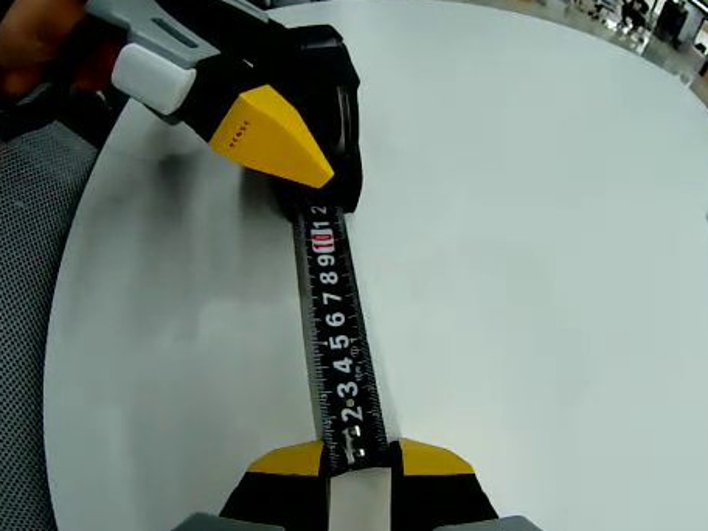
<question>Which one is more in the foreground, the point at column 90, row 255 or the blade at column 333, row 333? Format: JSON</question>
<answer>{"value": "blade at column 333, row 333"}</answer>
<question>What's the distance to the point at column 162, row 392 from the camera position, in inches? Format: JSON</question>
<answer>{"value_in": 5.3}</answer>
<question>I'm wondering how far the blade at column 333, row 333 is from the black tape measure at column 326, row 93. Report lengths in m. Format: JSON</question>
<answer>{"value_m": 0.108}</answer>
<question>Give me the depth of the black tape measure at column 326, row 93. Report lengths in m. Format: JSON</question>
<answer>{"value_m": 0.140}</answer>
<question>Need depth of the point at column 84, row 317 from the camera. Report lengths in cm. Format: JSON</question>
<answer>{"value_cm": 15.0}</answer>
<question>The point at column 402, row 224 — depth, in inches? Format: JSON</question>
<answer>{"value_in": 6.8}</answer>
